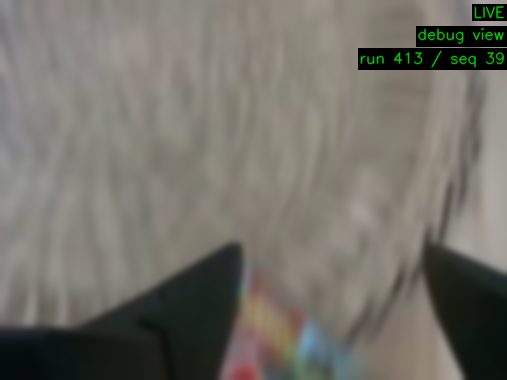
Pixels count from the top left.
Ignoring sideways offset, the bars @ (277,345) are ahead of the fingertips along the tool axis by 0.027 m.
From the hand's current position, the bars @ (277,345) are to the left.
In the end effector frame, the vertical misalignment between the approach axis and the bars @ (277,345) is 0.062 m down.
